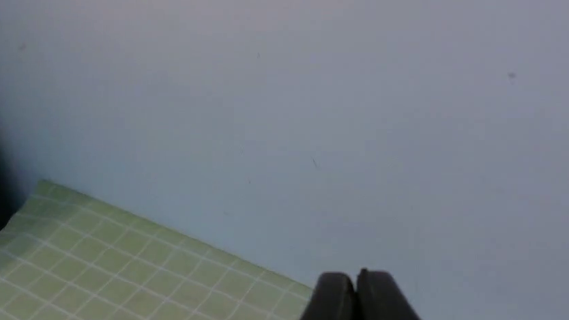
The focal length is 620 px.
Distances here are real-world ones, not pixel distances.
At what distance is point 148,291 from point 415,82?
526 millimetres

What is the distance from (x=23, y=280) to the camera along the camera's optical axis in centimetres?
92.4

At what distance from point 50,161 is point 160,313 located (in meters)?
0.321

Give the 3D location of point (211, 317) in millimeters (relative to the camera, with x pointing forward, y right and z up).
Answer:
(826, -96, -207)

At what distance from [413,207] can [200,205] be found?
331 millimetres

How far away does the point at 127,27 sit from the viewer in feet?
2.247

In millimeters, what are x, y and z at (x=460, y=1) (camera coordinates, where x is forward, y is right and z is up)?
(451, 130, 118)

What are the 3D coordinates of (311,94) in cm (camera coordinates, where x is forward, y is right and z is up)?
(59.7, 2.6, 6.3)

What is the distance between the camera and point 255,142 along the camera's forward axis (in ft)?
2.272

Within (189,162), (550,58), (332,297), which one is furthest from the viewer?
(189,162)

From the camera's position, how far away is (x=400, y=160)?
1.926ft

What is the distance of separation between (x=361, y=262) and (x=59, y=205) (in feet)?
1.831

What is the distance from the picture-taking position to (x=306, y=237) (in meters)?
0.756

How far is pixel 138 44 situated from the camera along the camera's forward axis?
2.276 feet

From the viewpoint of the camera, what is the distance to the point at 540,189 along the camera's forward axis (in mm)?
517

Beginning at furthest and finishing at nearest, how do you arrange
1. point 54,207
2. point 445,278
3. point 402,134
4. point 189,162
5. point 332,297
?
point 54,207, point 189,162, point 445,278, point 402,134, point 332,297

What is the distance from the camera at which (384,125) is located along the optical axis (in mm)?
570

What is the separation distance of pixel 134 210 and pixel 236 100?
14.66 inches

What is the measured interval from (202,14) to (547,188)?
358mm

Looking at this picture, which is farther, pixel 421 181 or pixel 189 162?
pixel 189 162

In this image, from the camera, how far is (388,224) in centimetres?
65.7

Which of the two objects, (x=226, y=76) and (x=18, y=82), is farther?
(x=18, y=82)

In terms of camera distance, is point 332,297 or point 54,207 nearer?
point 332,297
